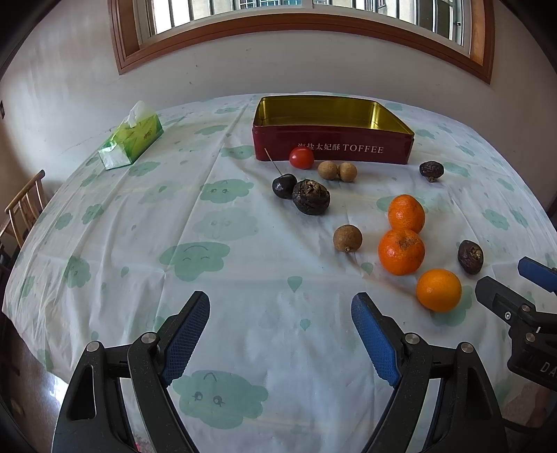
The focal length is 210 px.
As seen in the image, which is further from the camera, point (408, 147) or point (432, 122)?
point (432, 122)

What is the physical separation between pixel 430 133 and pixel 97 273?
658mm

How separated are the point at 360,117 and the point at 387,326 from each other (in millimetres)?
412

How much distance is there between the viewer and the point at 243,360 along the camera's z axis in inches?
5.10

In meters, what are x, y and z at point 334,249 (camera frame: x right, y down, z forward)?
(0.048, 0.012, 0.185)

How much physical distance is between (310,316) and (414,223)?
0.407 ft

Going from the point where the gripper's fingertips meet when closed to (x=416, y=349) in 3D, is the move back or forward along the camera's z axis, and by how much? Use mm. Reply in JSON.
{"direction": "back", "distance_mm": 68}

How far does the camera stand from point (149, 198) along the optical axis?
0.25 metres

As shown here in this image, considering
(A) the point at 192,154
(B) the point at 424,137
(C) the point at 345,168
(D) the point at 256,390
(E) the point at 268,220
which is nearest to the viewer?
(D) the point at 256,390

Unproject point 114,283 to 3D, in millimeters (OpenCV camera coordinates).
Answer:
(-171, 49, 168)

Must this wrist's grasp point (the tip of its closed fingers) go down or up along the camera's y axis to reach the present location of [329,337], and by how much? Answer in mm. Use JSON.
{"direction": "down", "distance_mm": 37}

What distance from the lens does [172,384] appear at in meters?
0.11

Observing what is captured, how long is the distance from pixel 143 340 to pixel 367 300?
0.352 feet

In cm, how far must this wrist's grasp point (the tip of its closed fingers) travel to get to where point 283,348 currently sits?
4.3

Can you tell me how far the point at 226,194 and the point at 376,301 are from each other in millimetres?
193

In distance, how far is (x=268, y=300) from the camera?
15.8 cm

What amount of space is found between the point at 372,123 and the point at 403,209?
29.5 cm

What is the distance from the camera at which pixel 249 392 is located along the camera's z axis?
11.4cm

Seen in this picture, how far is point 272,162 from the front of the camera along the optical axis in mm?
280

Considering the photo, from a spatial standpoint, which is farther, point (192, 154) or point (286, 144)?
point (192, 154)

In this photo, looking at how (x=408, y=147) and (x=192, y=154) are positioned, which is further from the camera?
(x=192, y=154)

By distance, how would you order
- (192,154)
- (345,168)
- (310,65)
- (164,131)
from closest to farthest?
(345,168) < (192,154) < (164,131) < (310,65)

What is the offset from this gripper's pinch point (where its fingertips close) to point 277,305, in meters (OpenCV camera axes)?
(-0.002, 0.018, 0.025)

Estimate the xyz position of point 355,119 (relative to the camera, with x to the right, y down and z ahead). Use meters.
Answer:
(0.152, -0.234, 0.367)

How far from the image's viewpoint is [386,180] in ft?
0.81

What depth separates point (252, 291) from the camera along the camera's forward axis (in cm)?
16.4

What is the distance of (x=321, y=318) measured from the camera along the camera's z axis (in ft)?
0.48
